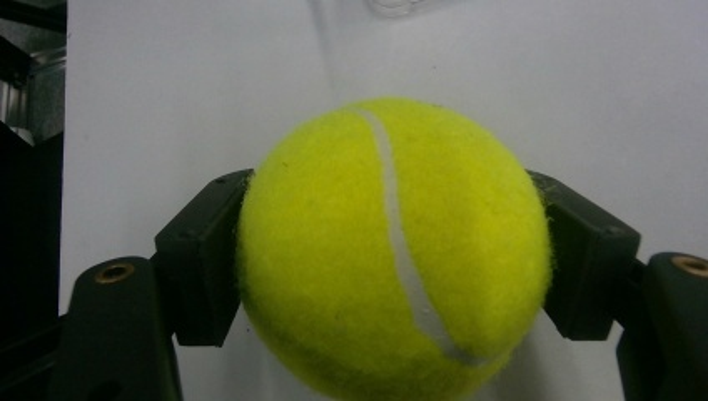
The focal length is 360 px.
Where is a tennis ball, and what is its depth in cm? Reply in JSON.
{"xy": [394, 246], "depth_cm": 6.2}
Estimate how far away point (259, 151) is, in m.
0.138
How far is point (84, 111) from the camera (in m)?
0.157
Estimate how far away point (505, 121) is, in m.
0.127
